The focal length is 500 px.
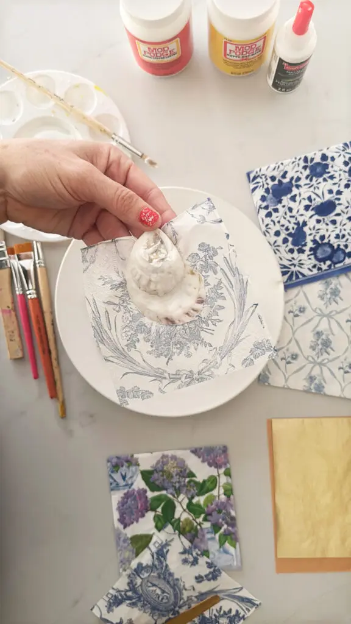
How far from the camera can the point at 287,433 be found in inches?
28.0

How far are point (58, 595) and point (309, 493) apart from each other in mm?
374

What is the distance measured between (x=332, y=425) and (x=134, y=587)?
13.8 inches

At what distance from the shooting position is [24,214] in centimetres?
67

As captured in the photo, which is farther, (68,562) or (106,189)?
(68,562)

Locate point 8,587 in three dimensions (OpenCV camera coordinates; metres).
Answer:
(-0.23, 0.38, 0.70)

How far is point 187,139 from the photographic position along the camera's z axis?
29.9 inches

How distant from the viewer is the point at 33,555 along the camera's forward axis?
0.70m

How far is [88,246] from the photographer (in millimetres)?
628

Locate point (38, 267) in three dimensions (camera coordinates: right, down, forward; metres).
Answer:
(-0.20, -0.06, 0.72)

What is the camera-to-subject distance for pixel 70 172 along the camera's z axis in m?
0.59

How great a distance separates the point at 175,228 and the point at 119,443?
1.07ft

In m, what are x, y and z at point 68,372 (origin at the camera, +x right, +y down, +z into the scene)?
(-0.16, 0.09, 0.74)

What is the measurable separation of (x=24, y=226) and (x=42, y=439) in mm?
306

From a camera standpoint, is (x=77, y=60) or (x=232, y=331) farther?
(x=77, y=60)

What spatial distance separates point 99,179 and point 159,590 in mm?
540

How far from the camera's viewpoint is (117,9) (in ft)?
2.56

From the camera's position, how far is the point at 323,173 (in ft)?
2.43

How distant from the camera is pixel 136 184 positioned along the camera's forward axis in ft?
2.13

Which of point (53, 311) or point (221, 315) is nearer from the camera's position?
point (221, 315)

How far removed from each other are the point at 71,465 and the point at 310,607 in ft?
1.25
